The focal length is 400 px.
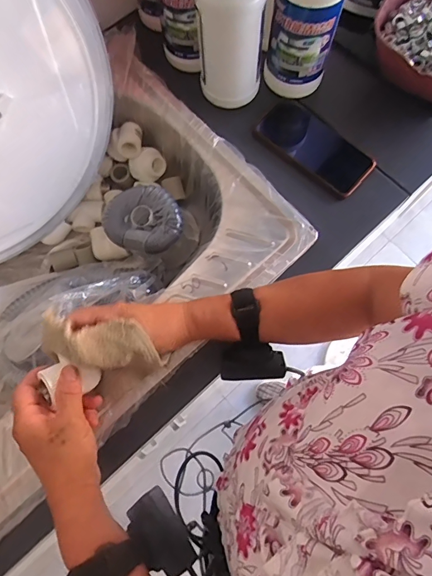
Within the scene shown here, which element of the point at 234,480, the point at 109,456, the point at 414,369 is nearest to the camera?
the point at 414,369

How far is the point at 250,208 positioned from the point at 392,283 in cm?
20.6

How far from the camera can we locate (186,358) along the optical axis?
1.522 ft

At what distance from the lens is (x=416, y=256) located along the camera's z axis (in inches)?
55.85

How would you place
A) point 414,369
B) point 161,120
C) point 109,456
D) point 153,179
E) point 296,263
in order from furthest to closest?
point 153,179 → point 161,120 → point 296,263 → point 109,456 → point 414,369

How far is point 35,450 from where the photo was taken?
35.7 centimetres

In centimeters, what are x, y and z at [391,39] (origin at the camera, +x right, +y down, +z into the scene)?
(23.5, -33.3, 51.5)

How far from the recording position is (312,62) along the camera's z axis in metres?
0.515

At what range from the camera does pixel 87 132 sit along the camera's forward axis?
1.754 ft

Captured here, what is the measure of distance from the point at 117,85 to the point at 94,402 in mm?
444

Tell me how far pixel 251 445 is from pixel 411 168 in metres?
0.523

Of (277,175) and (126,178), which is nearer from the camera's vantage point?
(277,175)

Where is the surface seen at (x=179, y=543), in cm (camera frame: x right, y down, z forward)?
(-3.2, 22.2, 36.1)

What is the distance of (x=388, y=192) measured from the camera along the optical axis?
0.528 metres

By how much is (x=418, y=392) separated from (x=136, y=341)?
24.8 centimetres

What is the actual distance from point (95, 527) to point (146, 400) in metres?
0.140

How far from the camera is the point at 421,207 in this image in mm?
1404

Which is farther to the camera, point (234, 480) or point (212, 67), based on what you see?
point (212, 67)

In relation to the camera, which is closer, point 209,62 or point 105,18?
point 209,62

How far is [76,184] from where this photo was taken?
577 millimetres

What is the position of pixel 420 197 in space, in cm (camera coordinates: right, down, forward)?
(70.5, -31.4, 135.6)

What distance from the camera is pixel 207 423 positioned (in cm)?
127.0

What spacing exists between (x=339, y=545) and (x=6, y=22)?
540mm
